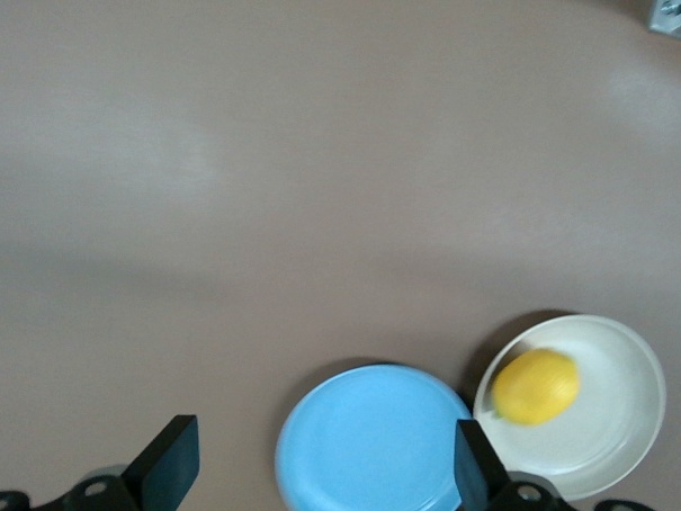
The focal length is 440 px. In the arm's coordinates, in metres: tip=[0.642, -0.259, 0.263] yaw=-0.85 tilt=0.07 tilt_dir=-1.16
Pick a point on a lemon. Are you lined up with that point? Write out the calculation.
Lemon: at (535, 388)
Spot straight below the gripper: (325, 308)
Offset right in the picture ≈ 0.184 m
Offset up in the picture ≈ -0.067 m
Picture right, in the arm's axes = (cos(yaw), sin(yaw)) = (cos(-0.85), sin(-0.85)) = (0.660, -0.751)
Picture up, in the arm's axes = (-sin(yaw), cos(yaw)) = (0.751, 0.660)
Move = offset right · picture right + offset up · picture up = 0.184 · (0.660, -0.751) + (-0.067) · (0.751, 0.660) = (0.071, -0.182) m
Target = tip + move = (0.642, -0.259) + (0.071, -0.182) = (0.713, -0.441) m
Distance to move = √(0.071² + (-0.182)²) = 0.195 m
Lined up (within 0.02 m)? 0.195 ≥ 0.02, so no
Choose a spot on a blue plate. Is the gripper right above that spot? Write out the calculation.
Blue plate: at (365, 450)
Spot straight below the gripper: (325, 308)
Offset right in the picture ≈ 0.036 m
Offset up in the picture ≈ -0.150 m
Picture right, in the arm's axes = (cos(yaw), sin(yaw)) = (cos(-0.85), sin(-0.85)) = (0.660, -0.751)
Picture up, in the arm's axes = (-sin(yaw), cos(yaw)) = (0.751, 0.660)
Move = offset right · picture right + offset up · picture up = 0.036 · (0.660, -0.751) + (-0.150) · (0.751, 0.660) = (-0.089, -0.126) m
Target = tip + move = (0.642, -0.259) + (-0.089, -0.126) = (0.553, -0.385) m
Distance to move = √((-0.089)² + (-0.126)²) = 0.154 m
Lined up (within 0.02 m)? 0.154 ≥ 0.02, so no
